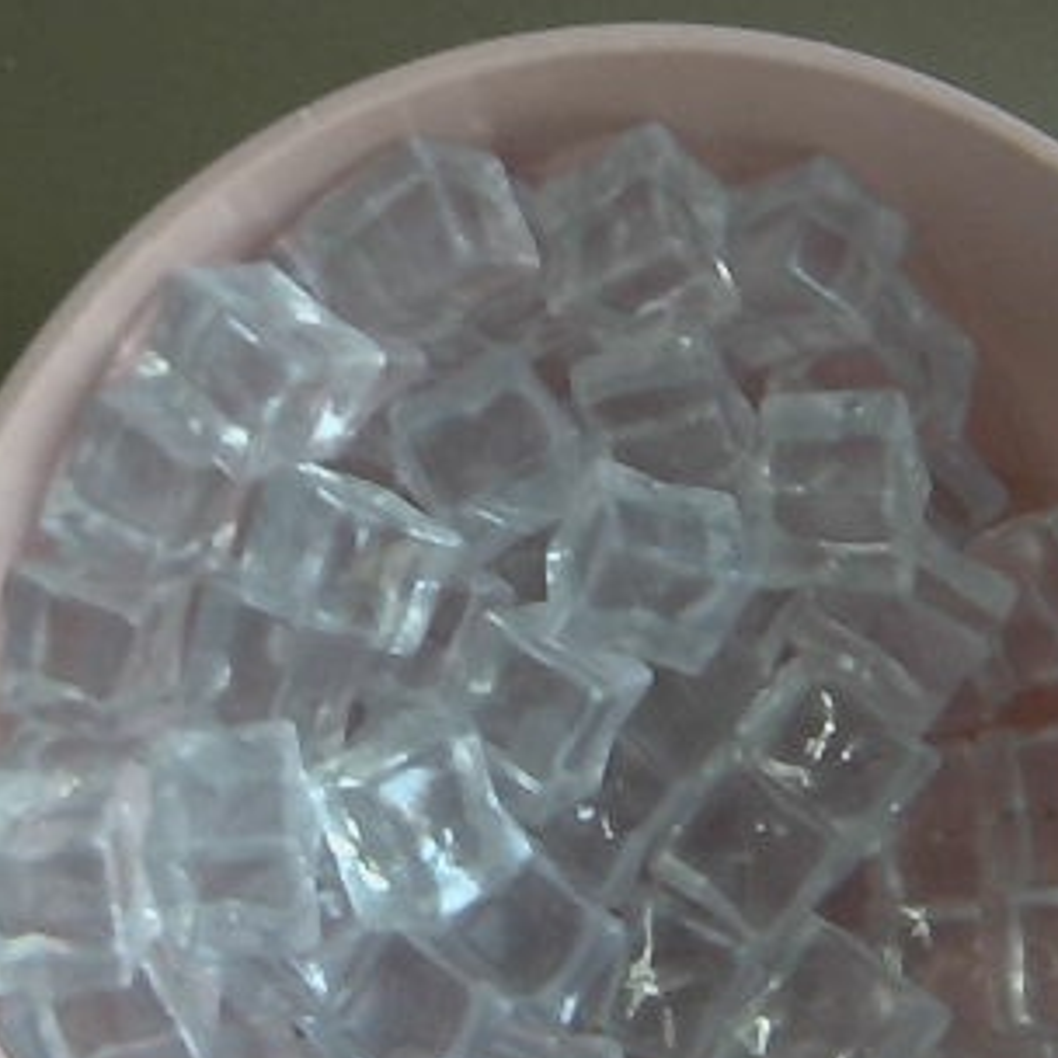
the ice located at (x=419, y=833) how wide Approximately 1.0 inches.
